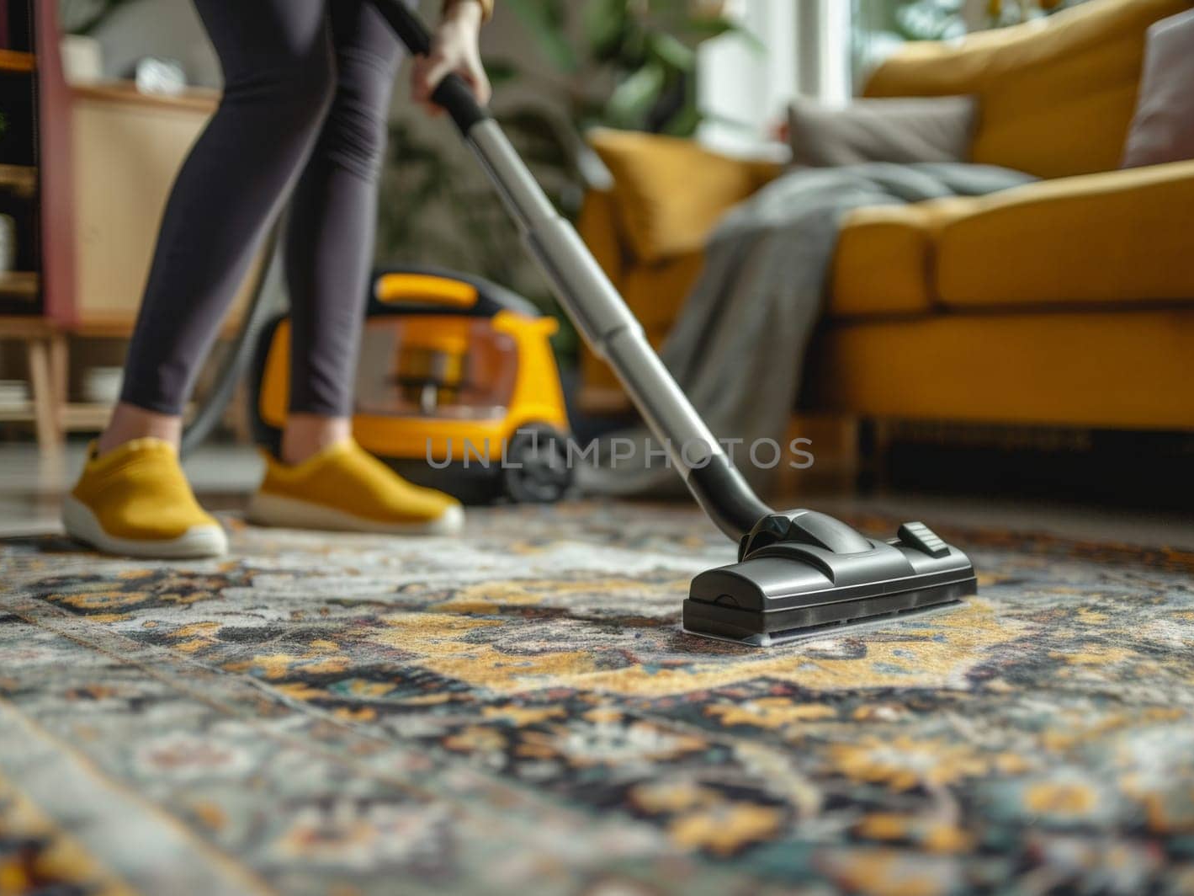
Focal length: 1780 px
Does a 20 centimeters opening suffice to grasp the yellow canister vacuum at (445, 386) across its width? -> Nope.
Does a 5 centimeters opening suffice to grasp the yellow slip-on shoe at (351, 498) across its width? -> Nope.
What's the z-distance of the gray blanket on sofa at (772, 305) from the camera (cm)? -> Around 282.1 centimeters.
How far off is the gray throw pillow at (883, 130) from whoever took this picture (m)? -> Around 3.289 meters.
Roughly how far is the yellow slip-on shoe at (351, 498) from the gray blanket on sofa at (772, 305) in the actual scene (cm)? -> Around 82.0 centimeters.
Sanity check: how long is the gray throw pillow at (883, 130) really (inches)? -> Around 13.5 inches.
